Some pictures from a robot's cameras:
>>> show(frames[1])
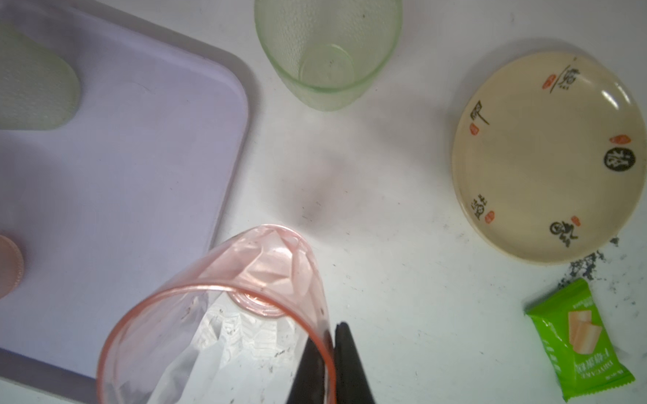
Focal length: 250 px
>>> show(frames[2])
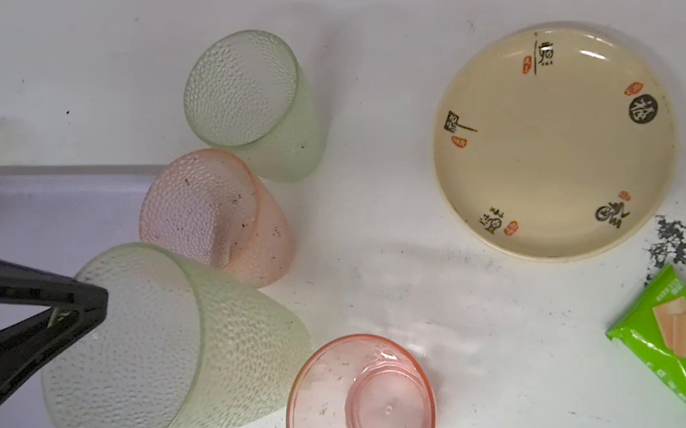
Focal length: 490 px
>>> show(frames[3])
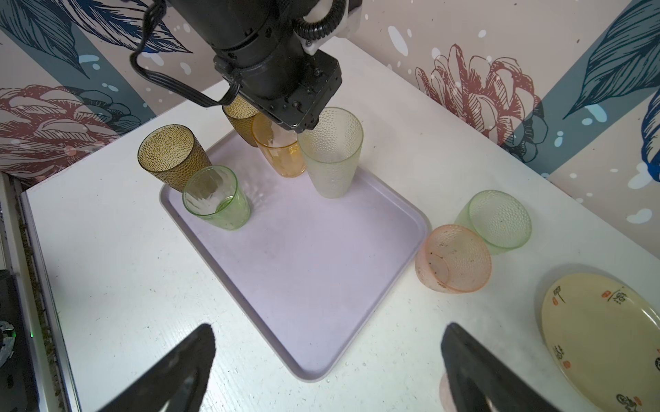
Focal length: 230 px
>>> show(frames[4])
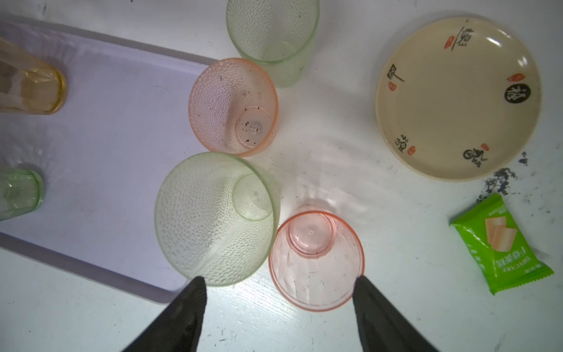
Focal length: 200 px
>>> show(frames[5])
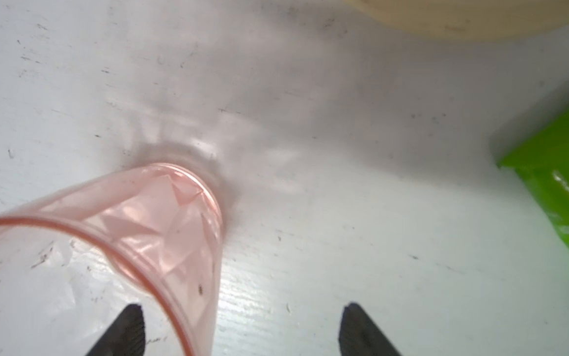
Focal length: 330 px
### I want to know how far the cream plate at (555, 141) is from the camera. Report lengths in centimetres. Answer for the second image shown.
31.3 cm

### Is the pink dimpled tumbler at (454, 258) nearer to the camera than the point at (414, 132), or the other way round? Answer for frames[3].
the pink dimpled tumbler at (454, 258)

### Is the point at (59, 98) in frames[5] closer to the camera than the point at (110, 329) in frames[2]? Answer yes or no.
yes

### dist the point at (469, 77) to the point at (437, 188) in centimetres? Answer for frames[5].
4.2 cm

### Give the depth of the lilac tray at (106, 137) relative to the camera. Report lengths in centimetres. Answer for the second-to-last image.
25.0 cm

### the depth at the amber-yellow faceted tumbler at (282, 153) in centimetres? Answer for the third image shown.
32.7 cm

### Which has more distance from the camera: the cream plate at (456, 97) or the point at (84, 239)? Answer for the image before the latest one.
the point at (84, 239)

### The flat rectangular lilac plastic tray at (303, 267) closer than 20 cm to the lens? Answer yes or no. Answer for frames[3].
no

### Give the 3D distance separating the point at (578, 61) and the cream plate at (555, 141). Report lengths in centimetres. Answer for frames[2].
5.4 cm

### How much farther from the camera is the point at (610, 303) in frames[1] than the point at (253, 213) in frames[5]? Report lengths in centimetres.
6.0 cm

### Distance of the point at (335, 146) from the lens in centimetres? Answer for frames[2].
36.5 cm

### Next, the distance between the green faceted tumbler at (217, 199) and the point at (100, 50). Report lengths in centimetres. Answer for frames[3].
34.6 cm

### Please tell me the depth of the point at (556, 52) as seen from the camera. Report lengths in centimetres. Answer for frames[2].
32.4 cm

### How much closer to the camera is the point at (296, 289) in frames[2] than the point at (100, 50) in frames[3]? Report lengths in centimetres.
8.0 cm

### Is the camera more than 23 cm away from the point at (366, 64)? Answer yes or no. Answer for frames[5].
no

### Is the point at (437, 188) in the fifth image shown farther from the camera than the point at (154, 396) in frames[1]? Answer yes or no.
yes

